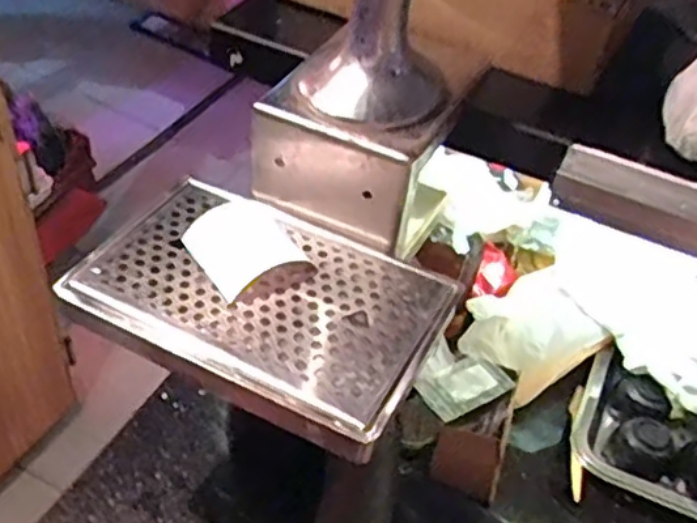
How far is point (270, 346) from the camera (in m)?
0.56
